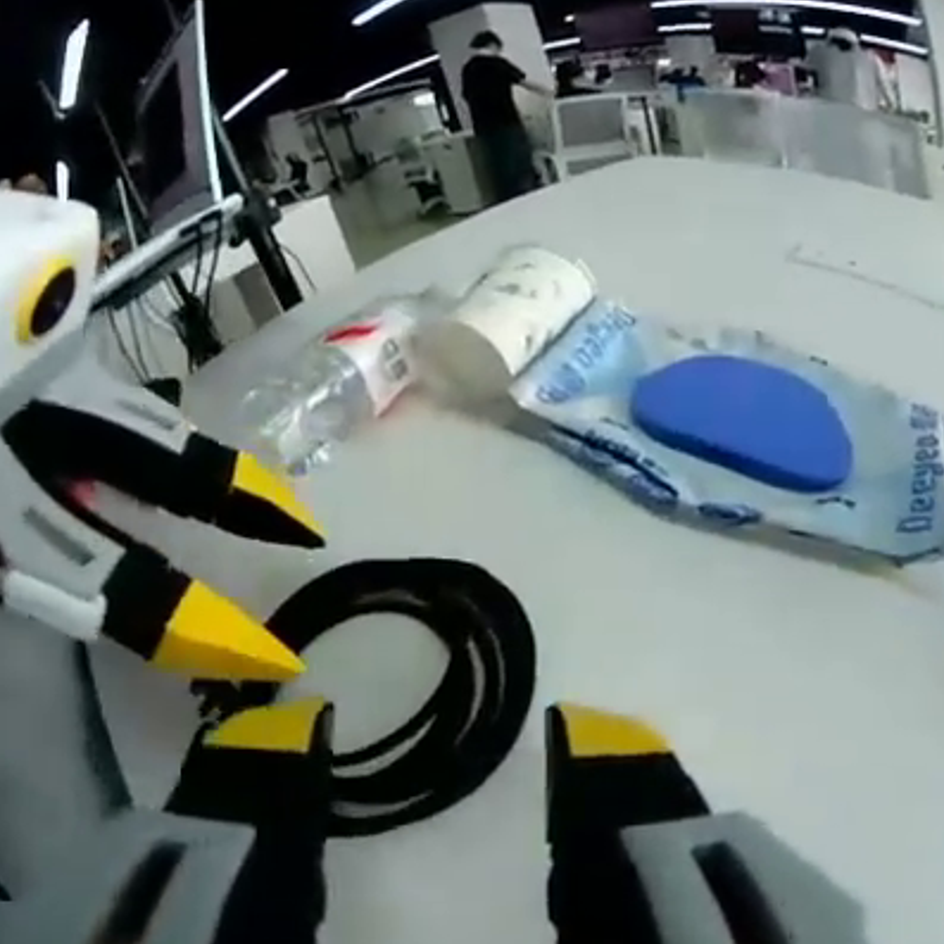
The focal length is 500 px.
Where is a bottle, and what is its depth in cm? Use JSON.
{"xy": [343, 381], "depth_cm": 25.7}
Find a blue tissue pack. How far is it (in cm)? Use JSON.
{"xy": [733, 433], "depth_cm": 18.4}
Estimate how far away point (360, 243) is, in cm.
389.2
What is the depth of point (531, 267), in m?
0.250
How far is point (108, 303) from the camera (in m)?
0.367
